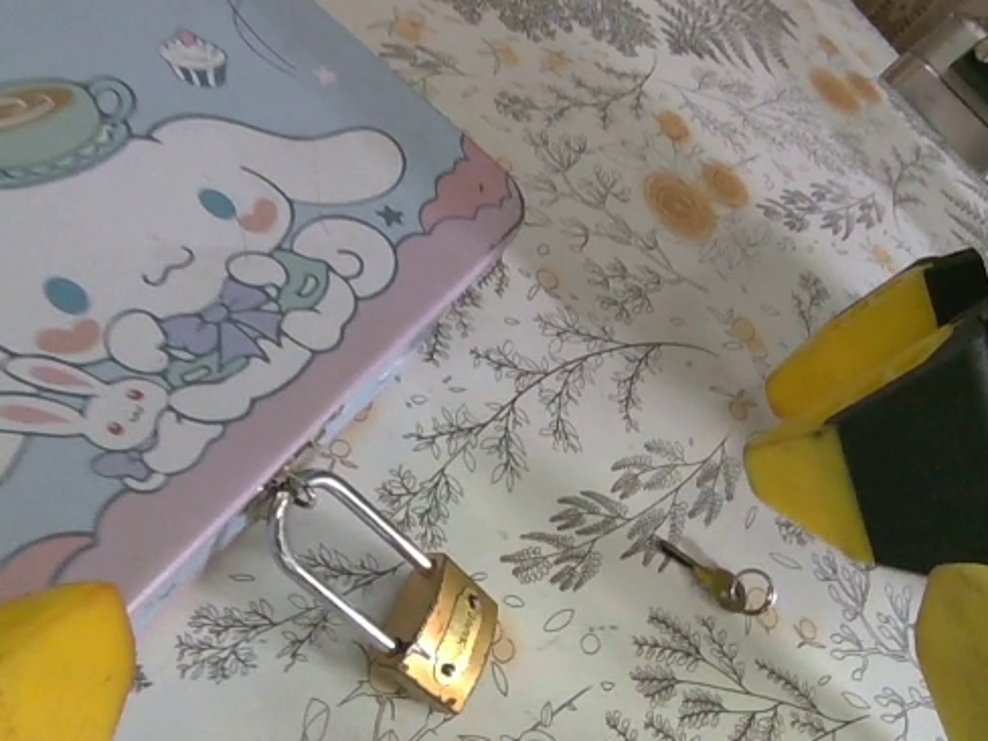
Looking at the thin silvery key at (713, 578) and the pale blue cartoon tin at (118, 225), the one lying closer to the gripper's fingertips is the pale blue cartoon tin.
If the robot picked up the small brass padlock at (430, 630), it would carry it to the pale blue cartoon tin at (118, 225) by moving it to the left in the frame.
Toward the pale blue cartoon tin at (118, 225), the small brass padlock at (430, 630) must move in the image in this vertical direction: up.
